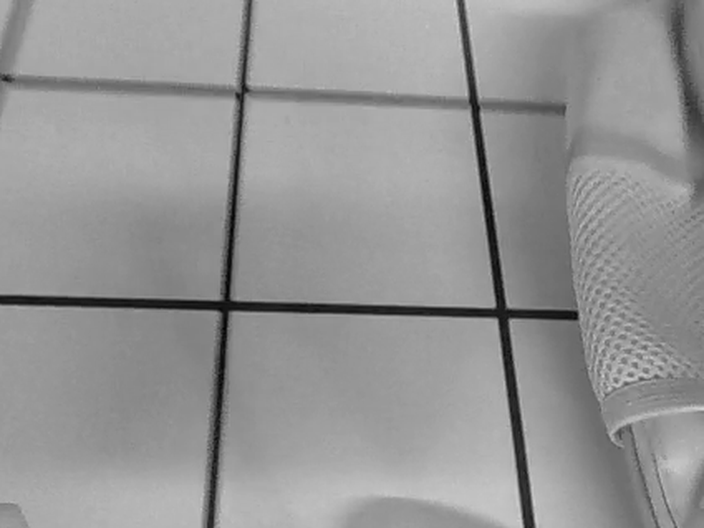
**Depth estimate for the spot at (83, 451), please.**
~20.1 cm

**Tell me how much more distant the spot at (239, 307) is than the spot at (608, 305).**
~3.4 cm

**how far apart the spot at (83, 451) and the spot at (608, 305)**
~16.8 cm

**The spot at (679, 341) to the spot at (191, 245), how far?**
~16.5 cm

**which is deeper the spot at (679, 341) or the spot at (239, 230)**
The spot at (239, 230)

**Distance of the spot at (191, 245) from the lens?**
~24.1 cm

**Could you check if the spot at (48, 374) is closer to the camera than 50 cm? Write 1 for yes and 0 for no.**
1

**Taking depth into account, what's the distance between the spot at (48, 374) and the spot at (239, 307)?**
~6.7 cm

